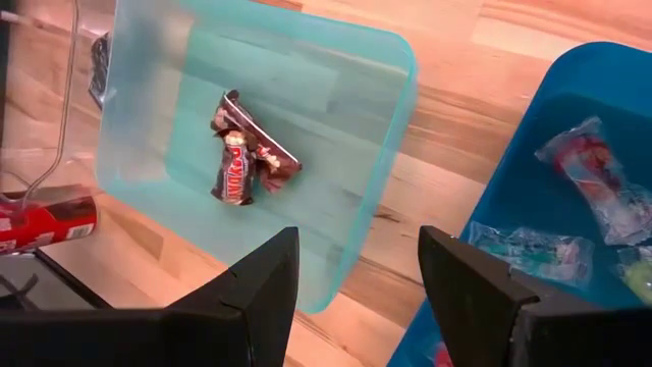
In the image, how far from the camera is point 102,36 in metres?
0.38

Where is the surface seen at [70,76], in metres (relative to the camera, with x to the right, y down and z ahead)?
(-0.329, -0.133, 0.410)

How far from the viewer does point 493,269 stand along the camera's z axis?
0.242ft

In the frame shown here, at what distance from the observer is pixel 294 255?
0.312ft

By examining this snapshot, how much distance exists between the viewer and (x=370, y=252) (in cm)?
27.3

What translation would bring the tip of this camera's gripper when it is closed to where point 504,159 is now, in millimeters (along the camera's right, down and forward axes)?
(106, -35, 113)

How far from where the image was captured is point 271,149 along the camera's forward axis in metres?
0.27

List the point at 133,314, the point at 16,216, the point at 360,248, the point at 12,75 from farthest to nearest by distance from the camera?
1. the point at 12,75
2. the point at 16,216
3. the point at 360,248
4. the point at 133,314

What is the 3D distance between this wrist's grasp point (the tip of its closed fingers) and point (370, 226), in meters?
0.16

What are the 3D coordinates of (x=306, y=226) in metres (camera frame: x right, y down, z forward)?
(-0.023, 0.039, 0.295)

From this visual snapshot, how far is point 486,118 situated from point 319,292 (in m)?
0.20

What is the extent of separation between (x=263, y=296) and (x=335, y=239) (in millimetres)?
219

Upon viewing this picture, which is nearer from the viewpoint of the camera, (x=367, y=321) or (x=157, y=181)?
(x=367, y=321)

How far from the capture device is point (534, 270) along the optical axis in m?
0.21

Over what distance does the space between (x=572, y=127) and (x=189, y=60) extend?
0.33 metres

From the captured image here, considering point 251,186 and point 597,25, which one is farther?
point 251,186

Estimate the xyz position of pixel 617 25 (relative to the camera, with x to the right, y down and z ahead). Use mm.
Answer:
(169, -93, 194)

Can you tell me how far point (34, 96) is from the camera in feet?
1.47

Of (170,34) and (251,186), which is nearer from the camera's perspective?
(251,186)

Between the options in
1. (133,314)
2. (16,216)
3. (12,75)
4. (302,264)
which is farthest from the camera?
(12,75)

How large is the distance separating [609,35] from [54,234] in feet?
1.73

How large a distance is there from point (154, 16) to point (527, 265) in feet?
1.33

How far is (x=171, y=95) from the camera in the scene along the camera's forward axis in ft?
1.13

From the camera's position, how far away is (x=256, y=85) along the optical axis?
0.987 feet

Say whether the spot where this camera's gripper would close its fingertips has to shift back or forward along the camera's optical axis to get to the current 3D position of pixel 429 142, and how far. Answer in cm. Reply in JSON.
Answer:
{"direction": "forward", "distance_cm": 13.6}

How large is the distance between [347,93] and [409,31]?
6.4cm

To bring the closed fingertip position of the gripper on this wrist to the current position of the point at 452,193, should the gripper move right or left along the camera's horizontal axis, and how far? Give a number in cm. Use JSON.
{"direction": "right", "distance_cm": 7.8}
